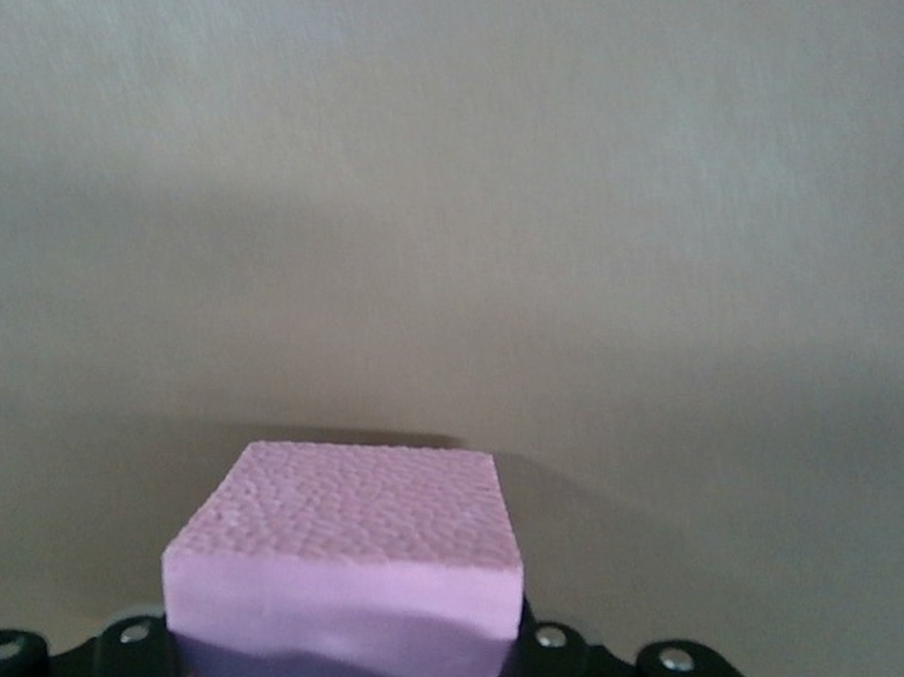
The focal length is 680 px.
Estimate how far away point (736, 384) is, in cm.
17.0
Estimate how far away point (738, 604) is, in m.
0.183
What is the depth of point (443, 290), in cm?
16.9
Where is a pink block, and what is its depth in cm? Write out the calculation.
Position in the image: (358, 568)
Endpoints: (165, 594), (521, 594)
Size in pixels = 521 - 165 = 356 px
Actual size: about 5.9 cm
Distance = focal length * actual size / size in pixels = 680 * 5.9 / 356 = 11.3 cm
